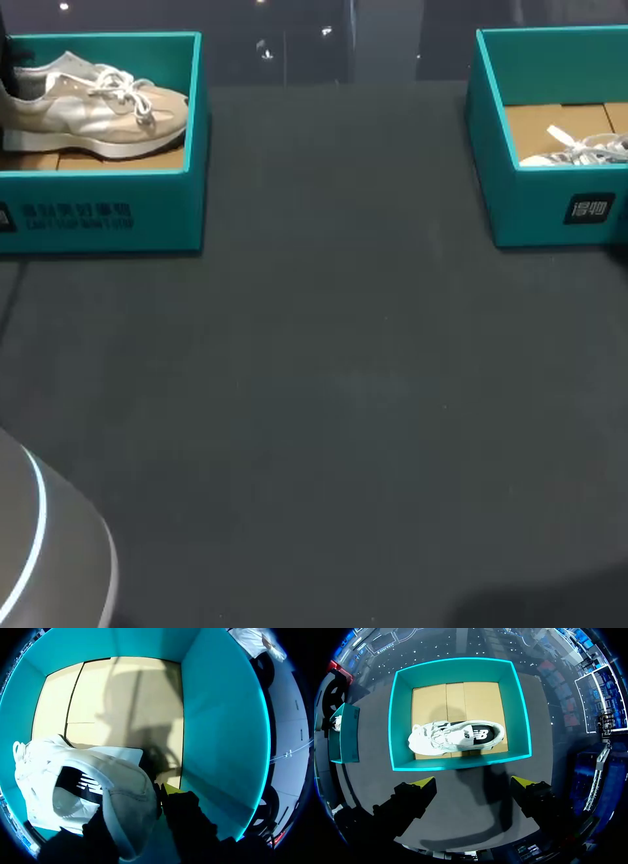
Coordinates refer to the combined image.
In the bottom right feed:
The nearer to the camera, of point (468, 815) and the white shoe located at (455, 737), is the white shoe located at (455, 737).
The nearer to the camera, of point (443, 690) and point (397, 749), is point (397, 749).
The nearer to the camera, of point (405, 745) and point (466, 756), is point (405, 745).
distance from point (468, 815) to the white shoe located at (455, 737) is roughly 13.4 inches
Along the camera's viewing axis, point (410, 753) is 12.4 inches out.
Point (411, 701) lies at roughly 13.3 inches from the camera.
In the real scene, point (411, 701) and point (466, 756) are separated by 11.9 inches, point to point.
